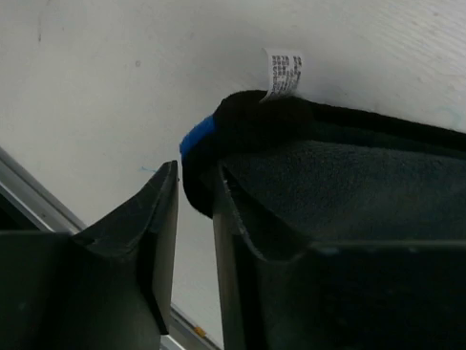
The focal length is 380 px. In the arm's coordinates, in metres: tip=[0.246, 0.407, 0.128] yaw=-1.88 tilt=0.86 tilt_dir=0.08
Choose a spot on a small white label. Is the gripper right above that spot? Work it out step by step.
Small white label: at (286, 65)
Spot straight below the gripper: (197, 169)
Offset right in the image: about 0.016 m
Offset up in the image: about 0.047 m
Image right, in the arm's axes = (cos(yaw), sin(yaw)) = (cos(-1.88), sin(-1.88)) = (-0.304, -0.953)
Image up, in the arm's axes = (-sin(yaw), cos(yaw)) = (0.953, -0.304)
Move = offset right * image right + offset up * image up = 0.016 * (-0.304, -0.953) + 0.047 * (0.953, -0.304) = (0.040, -0.030) m
New position = tip + move = (0.246, 0.407) + (0.040, -0.030) = (0.286, 0.377) m
Length of the move = sqrt(0.040^2 + (-0.030)^2) = 0.050 m
Lined up (within 0.02 m)? 0.050 >= 0.02, so no
